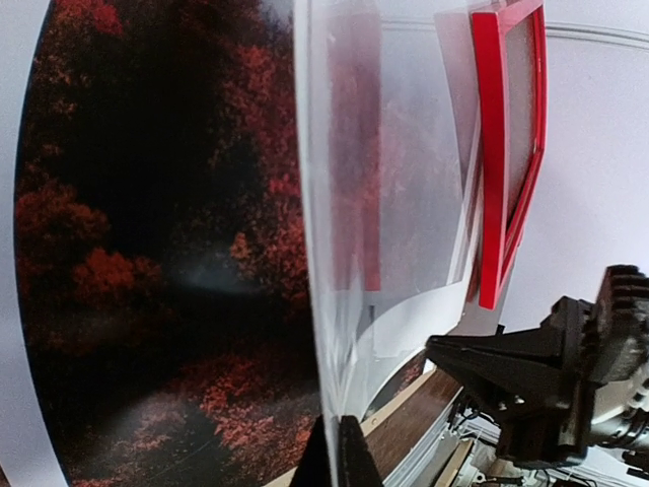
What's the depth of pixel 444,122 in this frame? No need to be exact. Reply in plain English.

Pixel 444,122 is at a depth of 21 cm.

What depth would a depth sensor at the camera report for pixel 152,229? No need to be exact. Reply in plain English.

The range from the camera to pixel 152,229 is 8 cm.

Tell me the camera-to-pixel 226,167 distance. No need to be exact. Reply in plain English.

Pixel 226,167 lies at roughly 9 cm from the camera.

